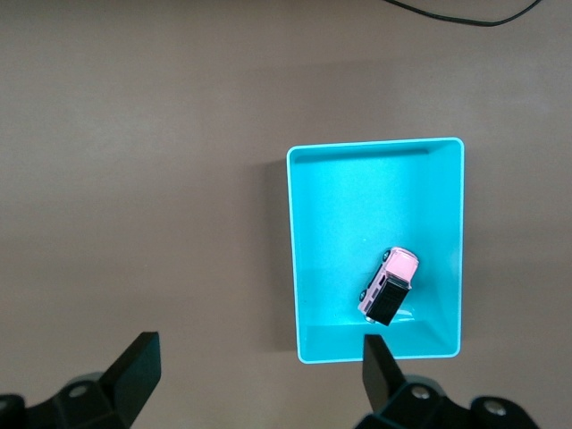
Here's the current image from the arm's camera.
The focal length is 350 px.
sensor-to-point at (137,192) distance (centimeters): 58
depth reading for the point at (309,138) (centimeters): 56
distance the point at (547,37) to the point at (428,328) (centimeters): 49
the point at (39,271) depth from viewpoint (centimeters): 60
